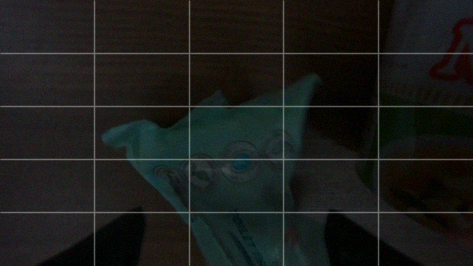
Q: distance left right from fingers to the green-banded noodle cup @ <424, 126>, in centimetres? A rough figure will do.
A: right by 6
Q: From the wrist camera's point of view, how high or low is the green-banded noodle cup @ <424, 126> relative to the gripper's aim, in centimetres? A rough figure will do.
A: up by 4
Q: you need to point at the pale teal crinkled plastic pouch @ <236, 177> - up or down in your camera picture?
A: up
